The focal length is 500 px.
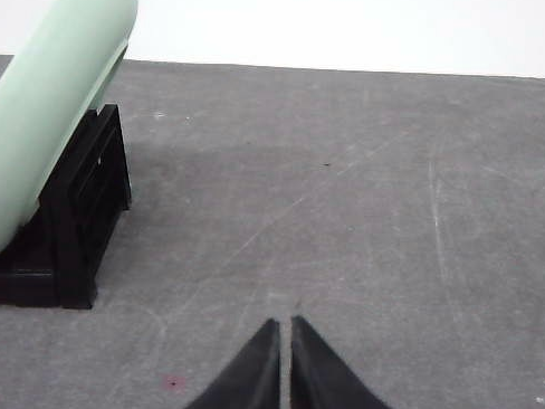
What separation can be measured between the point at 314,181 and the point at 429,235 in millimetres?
108

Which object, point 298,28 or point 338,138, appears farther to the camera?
point 298,28

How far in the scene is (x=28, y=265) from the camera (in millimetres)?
283

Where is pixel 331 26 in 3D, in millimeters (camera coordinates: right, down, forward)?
(77, -233, 667)

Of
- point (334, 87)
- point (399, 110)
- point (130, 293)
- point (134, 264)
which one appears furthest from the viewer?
point (334, 87)

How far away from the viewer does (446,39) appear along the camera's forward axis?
26.39 inches

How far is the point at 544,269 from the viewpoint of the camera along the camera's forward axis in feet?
1.097

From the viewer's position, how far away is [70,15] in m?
0.216

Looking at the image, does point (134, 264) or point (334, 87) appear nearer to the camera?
point (134, 264)

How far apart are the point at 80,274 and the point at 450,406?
20.4 cm

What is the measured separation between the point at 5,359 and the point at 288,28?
0.537 metres

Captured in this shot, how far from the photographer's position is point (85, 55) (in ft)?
0.736

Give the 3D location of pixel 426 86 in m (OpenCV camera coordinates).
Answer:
(0.197, -0.151, 0.648)

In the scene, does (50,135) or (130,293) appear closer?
(50,135)

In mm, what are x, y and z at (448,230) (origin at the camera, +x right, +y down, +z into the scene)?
(130, 19, 370)

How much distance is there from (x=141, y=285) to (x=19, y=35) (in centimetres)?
52.2

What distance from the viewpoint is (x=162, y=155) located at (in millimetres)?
455

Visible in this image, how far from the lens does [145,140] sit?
481mm

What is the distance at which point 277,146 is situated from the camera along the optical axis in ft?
1.575

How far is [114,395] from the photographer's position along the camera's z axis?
24.2 centimetres

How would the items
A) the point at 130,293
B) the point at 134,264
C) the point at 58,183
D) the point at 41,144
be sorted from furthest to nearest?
the point at 134,264 → the point at 130,293 → the point at 58,183 → the point at 41,144

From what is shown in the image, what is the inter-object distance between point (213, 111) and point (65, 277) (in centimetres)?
30.9

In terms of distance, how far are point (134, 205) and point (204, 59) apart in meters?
0.363
